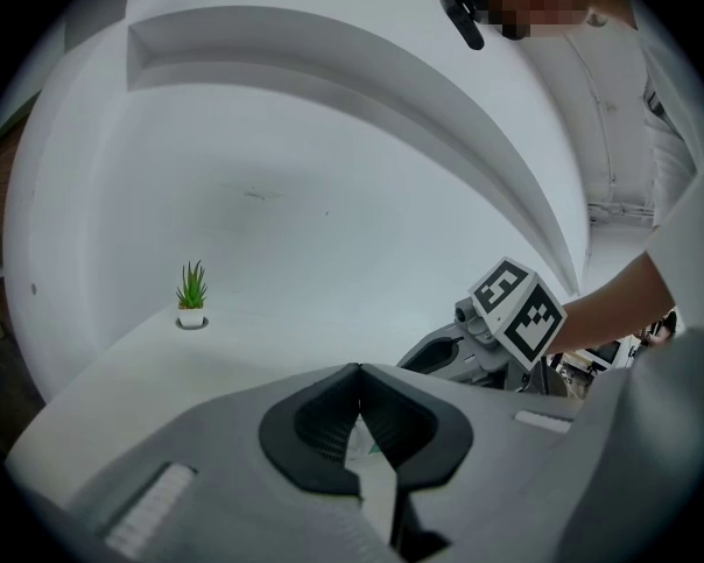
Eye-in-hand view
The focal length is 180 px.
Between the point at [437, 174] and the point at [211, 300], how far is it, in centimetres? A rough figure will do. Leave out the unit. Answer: 77
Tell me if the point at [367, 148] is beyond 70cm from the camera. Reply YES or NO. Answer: NO
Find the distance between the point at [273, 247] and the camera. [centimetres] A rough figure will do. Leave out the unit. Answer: 40
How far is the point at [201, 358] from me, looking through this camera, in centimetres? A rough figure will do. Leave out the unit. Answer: 22
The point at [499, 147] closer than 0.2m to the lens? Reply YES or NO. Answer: NO
